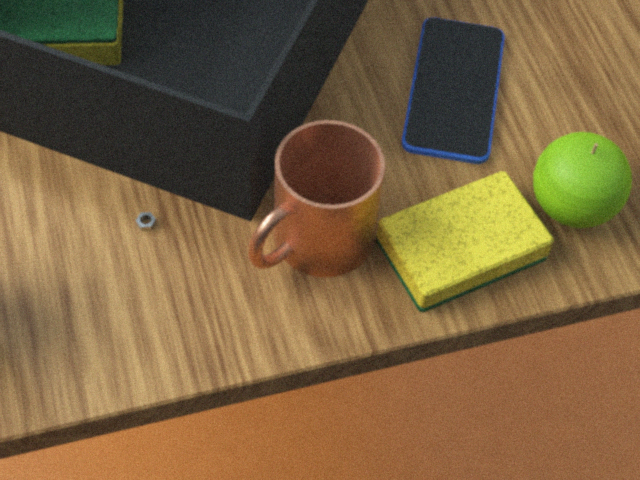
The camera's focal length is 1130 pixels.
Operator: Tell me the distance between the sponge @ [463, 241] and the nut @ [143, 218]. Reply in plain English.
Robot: My estimate is 23.9 centimetres.
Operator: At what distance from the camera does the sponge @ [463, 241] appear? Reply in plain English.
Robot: The depth is 82.4 centimetres.
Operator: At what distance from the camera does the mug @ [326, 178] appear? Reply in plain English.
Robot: The depth is 85.4 centimetres.
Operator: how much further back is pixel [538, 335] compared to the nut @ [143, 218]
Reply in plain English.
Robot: Pixel [538, 335] is farther by 104.3 centimetres.
